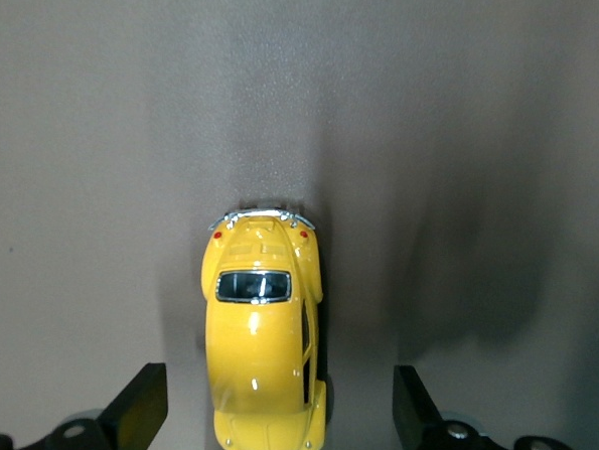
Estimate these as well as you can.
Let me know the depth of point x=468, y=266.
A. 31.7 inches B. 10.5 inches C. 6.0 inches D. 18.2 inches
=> C
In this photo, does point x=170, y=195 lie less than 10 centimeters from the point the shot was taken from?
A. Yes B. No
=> B
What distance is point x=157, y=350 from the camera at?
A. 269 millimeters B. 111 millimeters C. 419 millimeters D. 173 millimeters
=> D
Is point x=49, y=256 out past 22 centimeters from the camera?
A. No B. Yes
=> A
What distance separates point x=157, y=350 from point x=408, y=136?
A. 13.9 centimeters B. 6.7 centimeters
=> A
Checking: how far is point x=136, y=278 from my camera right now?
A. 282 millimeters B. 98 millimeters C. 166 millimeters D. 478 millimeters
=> C
